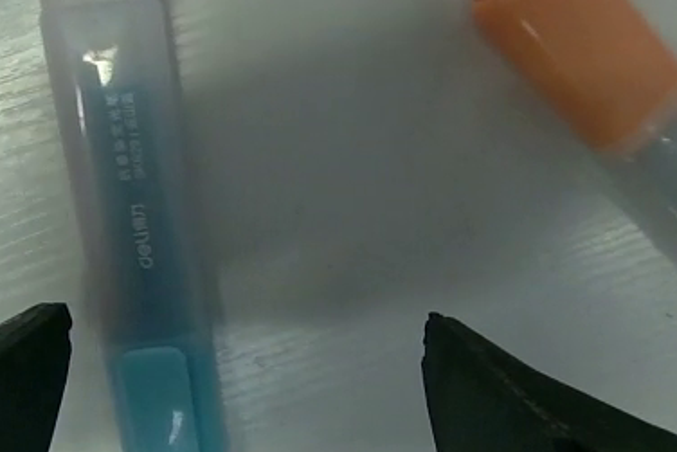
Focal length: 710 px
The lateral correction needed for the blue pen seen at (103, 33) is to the left.
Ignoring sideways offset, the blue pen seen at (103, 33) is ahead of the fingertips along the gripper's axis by 3.8 centimeters.
